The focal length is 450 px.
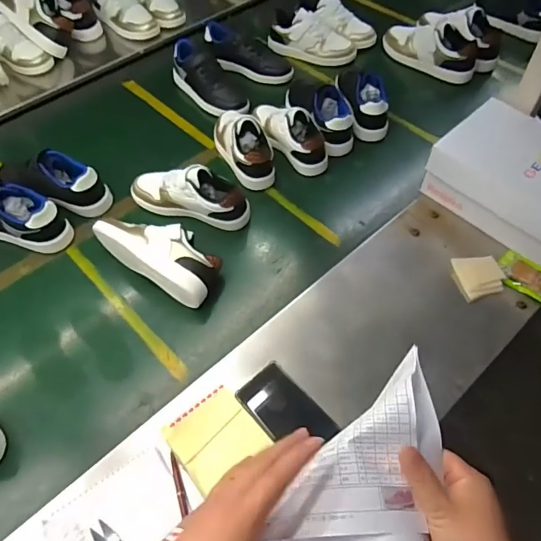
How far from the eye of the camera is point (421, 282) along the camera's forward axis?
0.738 meters

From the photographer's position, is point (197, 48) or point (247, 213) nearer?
point (247, 213)

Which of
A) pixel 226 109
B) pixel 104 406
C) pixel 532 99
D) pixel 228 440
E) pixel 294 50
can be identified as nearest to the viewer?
pixel 228 440

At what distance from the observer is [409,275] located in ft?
2.447

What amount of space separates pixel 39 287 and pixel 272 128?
518 mm

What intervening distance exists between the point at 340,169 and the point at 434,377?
1.730 ft

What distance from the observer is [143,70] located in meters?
1.089

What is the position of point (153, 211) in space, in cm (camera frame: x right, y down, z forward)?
(-21.2, -10.8, 81.9)

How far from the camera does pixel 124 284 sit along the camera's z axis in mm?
769

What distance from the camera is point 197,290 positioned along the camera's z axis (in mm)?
687

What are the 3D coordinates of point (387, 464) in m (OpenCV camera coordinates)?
(0.090, 0.149, 0.345)

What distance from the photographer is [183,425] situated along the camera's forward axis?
583 mm

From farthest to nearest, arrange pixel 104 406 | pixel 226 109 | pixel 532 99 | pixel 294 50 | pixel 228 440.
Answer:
pixel 294 50 > pixel 226 109 > pixel 532 99 > pixel 104 406 > pixel 228 440

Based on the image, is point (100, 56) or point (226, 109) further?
point (100, 56)

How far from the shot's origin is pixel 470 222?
30.20 inches

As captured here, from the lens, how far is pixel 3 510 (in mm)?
587

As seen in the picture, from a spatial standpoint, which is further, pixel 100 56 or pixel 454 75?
pixel 100 56

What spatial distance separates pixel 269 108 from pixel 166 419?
63.7 cm

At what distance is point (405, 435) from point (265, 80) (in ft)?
2.961

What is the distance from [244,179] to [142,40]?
52.9cm

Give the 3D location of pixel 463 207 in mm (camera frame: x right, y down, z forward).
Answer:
(328, -108, 766)

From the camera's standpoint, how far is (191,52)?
990 mm

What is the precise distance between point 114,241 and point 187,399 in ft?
0.935
